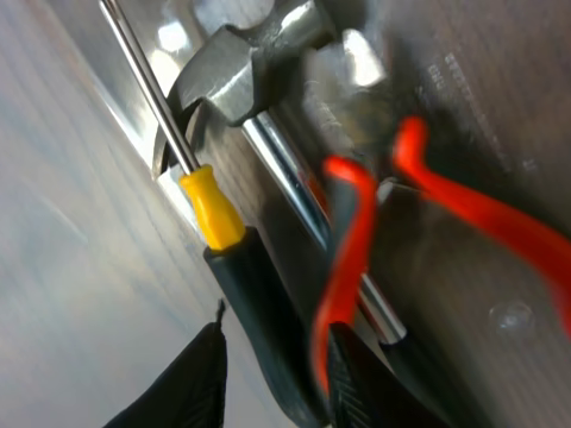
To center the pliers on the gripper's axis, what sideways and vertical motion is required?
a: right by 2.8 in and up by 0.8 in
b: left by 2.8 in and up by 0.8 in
a
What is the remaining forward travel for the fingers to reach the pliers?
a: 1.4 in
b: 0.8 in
b
